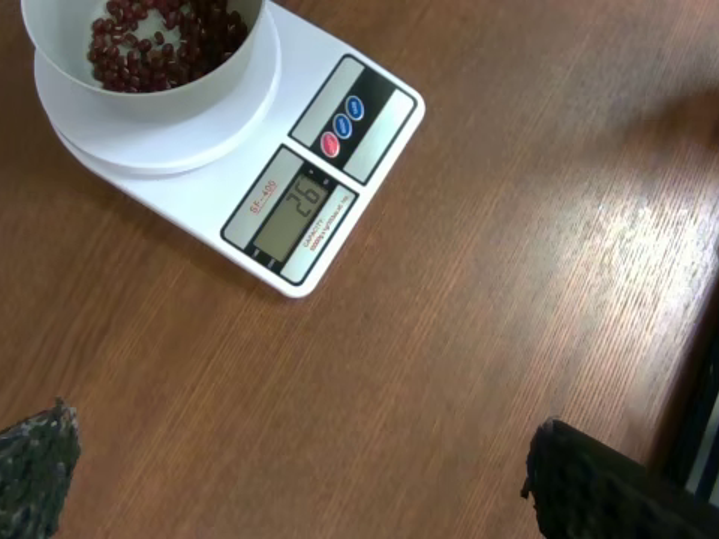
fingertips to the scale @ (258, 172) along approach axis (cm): 21.1
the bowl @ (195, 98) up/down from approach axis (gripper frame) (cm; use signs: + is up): 4.2
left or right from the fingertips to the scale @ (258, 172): left
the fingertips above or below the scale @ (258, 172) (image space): below
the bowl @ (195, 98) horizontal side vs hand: left
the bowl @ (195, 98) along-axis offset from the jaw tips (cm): 19.2
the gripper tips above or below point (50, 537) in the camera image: above
